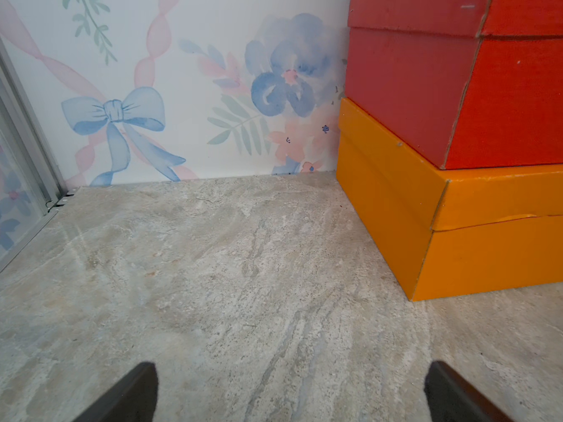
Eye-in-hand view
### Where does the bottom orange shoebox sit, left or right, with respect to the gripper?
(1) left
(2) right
(2)

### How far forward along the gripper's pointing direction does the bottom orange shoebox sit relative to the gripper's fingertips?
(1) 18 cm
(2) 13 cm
(2)

